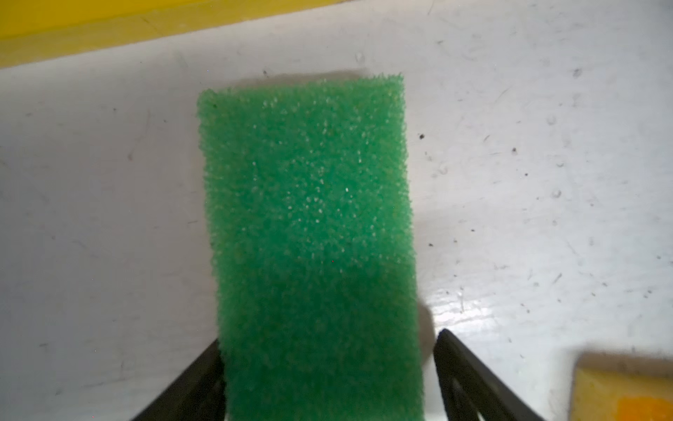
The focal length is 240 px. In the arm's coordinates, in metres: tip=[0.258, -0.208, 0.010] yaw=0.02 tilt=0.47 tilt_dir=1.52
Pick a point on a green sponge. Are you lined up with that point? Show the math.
Green sponge: at (305, 149)
Where the gripper would land: (332, 336)
Offset right in the image ≈ -0.010 m
Offset up in the image ≈ 0.067 m
Image right, in the arm's axes = (cos(yaw), sin(yaw)) = (cos(0.02), sin(0.02)) = (1.000, 0.020)
Image up, in the arm's axes = (-sin(yaw), cos(yaw)) = (-0.020, 1.000)
Move = offset right × image right + offset up × image up = -0.010 × (1.000, 0.020) + 0.067 × (-0.020, 1.000) = (-0.011, 0.067) m
Target = tip + move = (0.258, -0.208) + (-0.011, 0.067) = (0.247, -0.141) m
Length of the move = √((-0.011)² + 0.067²) = 0.068 m
Lined up (within 0.02 m)? 0.068 ≥ 0.02, so no
